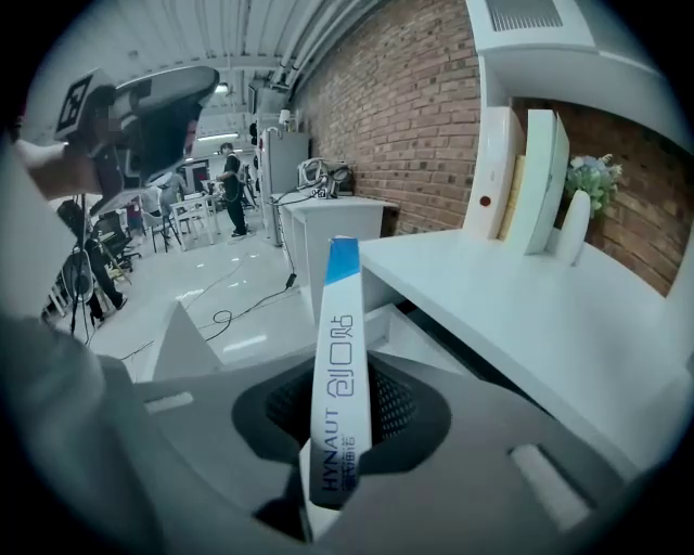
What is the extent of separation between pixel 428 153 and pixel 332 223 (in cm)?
61.0

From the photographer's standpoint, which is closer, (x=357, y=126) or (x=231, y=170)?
(x=357, y=126)

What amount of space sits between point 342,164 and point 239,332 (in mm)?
1379

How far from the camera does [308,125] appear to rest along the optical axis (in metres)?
1.766

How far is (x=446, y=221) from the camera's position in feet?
2.298

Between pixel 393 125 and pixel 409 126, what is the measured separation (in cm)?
13.2

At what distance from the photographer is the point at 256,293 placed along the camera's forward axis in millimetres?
1297

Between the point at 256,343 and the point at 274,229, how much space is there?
1638 mm

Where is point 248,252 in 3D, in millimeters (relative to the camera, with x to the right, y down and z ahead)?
(-1327, -280, 2019)

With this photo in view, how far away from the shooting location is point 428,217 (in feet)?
2.559

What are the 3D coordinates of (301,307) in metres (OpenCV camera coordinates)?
(-0.337, 0.259, 1.188)

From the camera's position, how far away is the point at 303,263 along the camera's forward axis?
1130 millimetres

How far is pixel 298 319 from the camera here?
1085 millimetres

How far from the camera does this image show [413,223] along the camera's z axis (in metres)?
0.873

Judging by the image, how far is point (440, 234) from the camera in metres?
0.310

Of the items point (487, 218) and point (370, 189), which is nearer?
point (487, 218)

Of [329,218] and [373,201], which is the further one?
[373,201]
